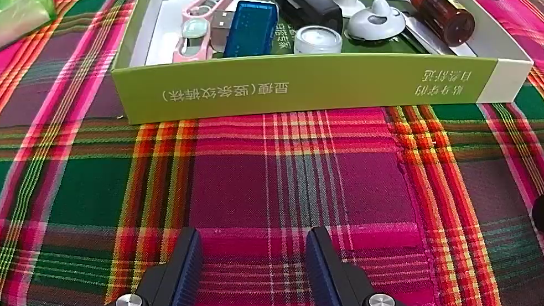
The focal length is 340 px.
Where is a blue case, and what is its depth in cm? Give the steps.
Pixel: (253, 25)
Edges: (230, 26), (273, 36)
Span in pixels = sqrt((273 - 230)^2 + (36 - 26)^2) = 44 px
True span: about 2.3 cm
Distance from the camera = focal length * true span / span in pixels = 340 * 2.3 / 44 = 17.8 cm
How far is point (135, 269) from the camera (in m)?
0.12
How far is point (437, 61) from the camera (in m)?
0.15
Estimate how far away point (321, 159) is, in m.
0.15
